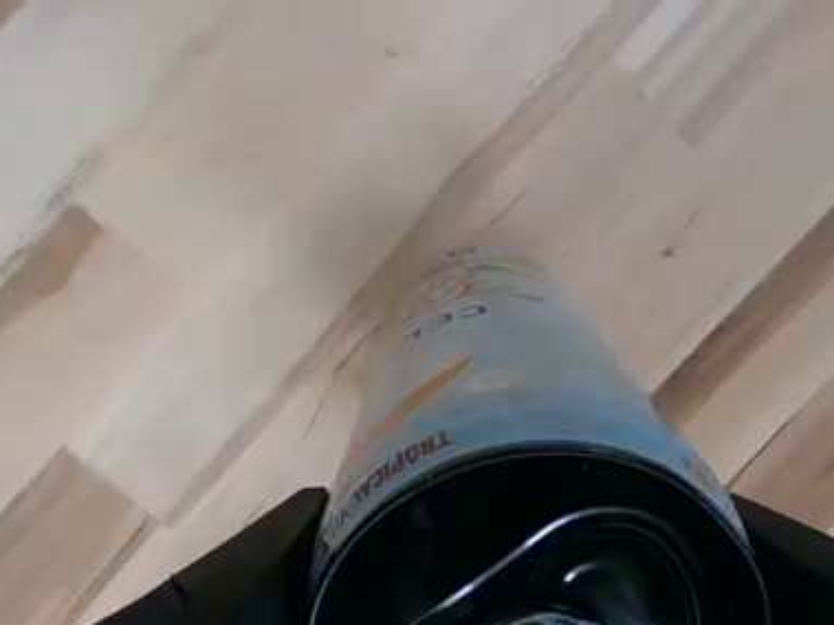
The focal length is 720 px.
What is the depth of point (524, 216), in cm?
23.0
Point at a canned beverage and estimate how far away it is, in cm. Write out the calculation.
Position in the image: (540, 615)
Endpoints: (326, 519), (738, 519)
Span in the image = 738 - 326 = 412 px
Actual span ~ 4.7 cm
Distance = focal length * actual span / span in the image = 720 * 4.7 / 412 = 8.2 cm
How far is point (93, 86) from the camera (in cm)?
20.9
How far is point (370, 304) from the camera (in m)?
0.230
